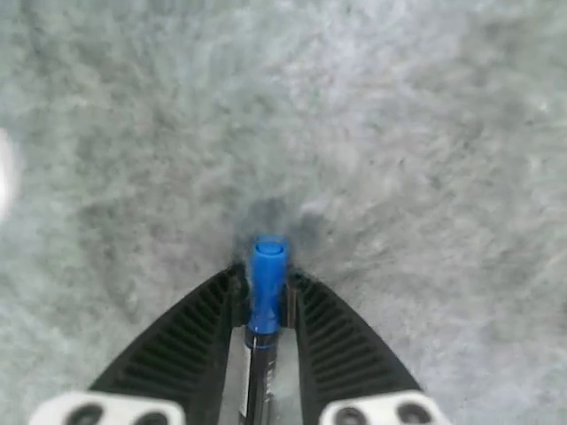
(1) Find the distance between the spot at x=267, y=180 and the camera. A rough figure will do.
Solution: 0.12 m
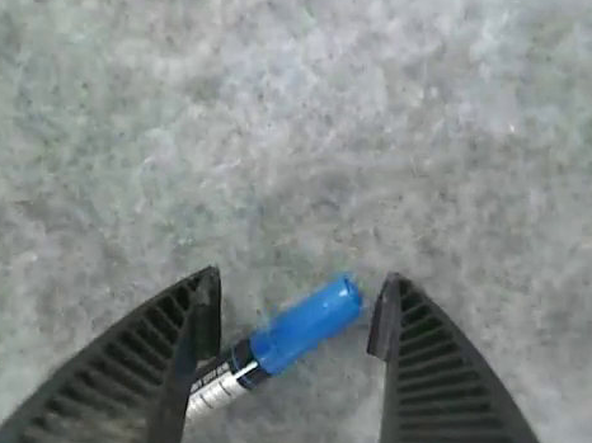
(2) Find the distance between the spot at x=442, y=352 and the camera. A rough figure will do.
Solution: 0.11 m
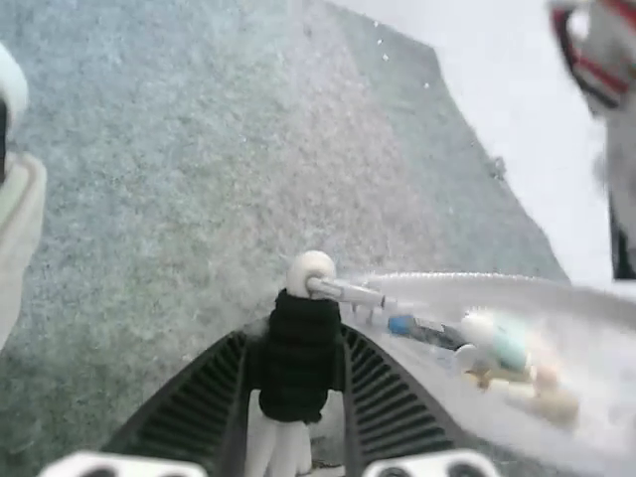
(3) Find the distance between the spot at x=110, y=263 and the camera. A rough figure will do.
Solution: 0.22 m
